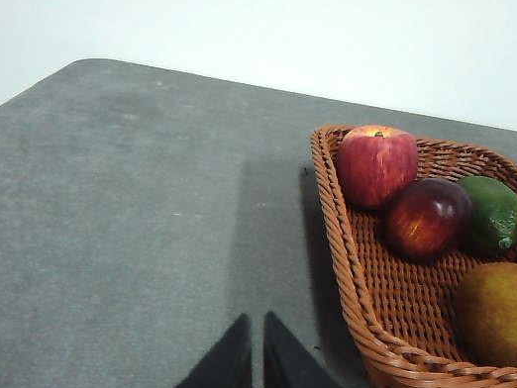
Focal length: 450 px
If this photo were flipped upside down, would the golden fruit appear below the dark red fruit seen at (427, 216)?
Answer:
no
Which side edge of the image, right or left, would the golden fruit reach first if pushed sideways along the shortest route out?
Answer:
right
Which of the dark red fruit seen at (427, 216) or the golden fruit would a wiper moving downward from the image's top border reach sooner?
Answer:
the dark red fruit
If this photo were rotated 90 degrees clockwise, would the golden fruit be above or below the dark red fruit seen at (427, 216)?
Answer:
below
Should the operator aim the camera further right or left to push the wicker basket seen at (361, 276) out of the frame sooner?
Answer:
left
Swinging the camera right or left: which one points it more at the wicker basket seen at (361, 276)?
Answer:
right
